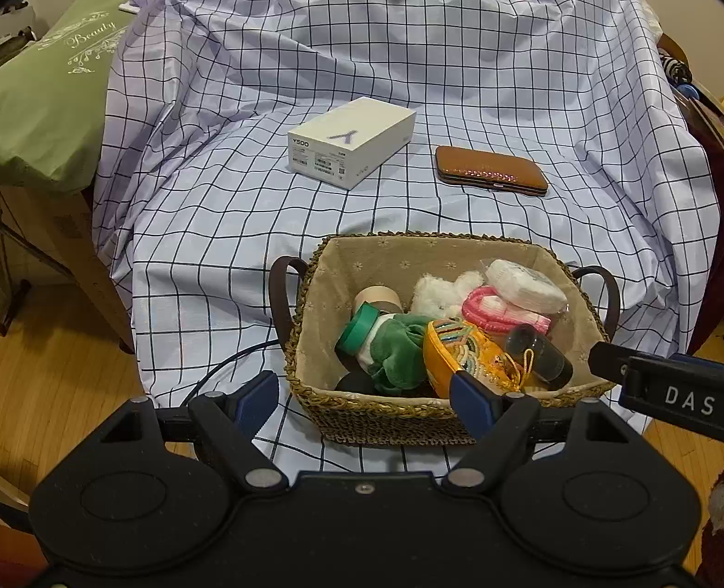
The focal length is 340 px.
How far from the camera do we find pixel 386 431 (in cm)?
21.6

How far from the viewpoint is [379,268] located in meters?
0.333

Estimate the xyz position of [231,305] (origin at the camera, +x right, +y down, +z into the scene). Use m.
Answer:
(-0.133, 0.011, 0.333)

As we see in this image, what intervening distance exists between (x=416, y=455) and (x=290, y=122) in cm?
52.0

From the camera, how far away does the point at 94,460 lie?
0.053 meters

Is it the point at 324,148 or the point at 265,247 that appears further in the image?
the point at 324,148

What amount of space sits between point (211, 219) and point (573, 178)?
1.664 feet

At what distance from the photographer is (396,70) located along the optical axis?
0.533 meters

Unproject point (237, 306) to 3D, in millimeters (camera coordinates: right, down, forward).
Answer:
(-127, 13, 334)

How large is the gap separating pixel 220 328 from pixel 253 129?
32.4cm

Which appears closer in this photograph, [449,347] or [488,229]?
[449,347]

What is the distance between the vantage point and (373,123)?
39.9 centimetres

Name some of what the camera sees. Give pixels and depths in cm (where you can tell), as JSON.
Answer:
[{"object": "white phone box", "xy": [352, 142], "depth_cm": 35.8}, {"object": "orange beaded pouch", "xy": [469, 356], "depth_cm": 20.6}, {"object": "green cushion", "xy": [45, 89]}, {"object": "green-capped bottle", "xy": [363, 326], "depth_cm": 27.4}, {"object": "checked cloth", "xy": [216, 254], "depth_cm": 32.8}, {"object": "tan roll", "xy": [377, 298]}]

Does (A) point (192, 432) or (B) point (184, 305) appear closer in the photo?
(A) point (192, 432)

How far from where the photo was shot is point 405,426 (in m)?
0.207

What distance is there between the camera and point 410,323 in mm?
280

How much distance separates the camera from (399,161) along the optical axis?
1.444ft

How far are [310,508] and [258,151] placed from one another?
1.591 feet
